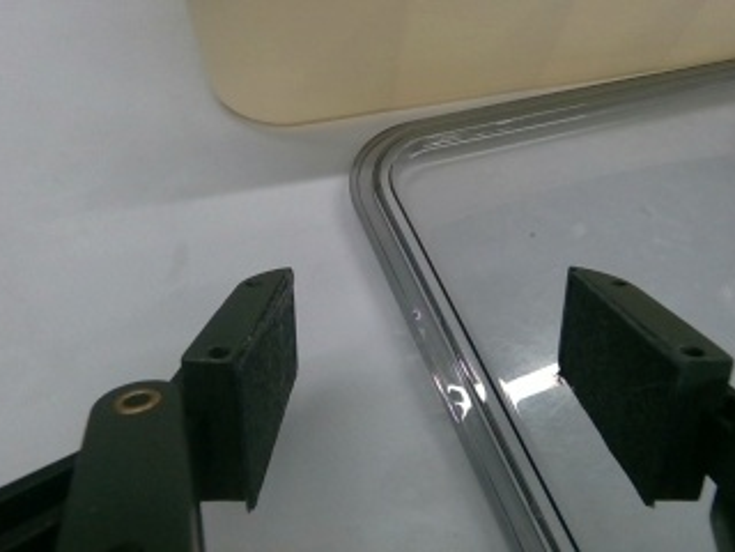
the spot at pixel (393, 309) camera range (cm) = 13
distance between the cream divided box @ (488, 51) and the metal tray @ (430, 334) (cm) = 10
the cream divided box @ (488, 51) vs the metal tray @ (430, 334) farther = cream divided box
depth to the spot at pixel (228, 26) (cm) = 13
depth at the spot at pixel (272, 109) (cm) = 16
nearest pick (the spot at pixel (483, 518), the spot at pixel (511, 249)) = spot at pixel (483, 518)
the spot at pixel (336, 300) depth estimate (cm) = 13
